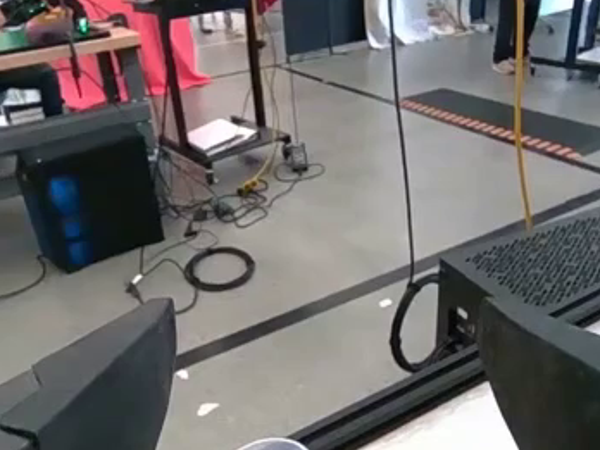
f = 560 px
> Distance of the spot at (471, 211) from the lens in meters? Answer in JSON.
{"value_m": 2.47}
> Distance of the spot at (199, 375) from the lens in meters? Answer in JSON.
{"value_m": 1.68}
> Distance of the spot at (52, 437) from the lens in meters? Answer in JSON.
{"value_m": 0.06}
> Distance of the spot at (562, 133) from the lens in meters? Answer in JSON.
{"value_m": 3.16}
> Distance of the spot at (502, 312) from the lens in meters? Answer in JSON.
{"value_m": 0.10}
> Distance of the spot at (118, 337) from the lens in meters? Answer in JSON.
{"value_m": 0.08}
> I need to know: is the spot at (112, 54) over 5m from the camera? Answer in JSON.
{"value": false}
> Any idea how far the spot at (199, 375) is from the spot at (118, 337) in meters? Answer in JSON.
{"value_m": 1.68}
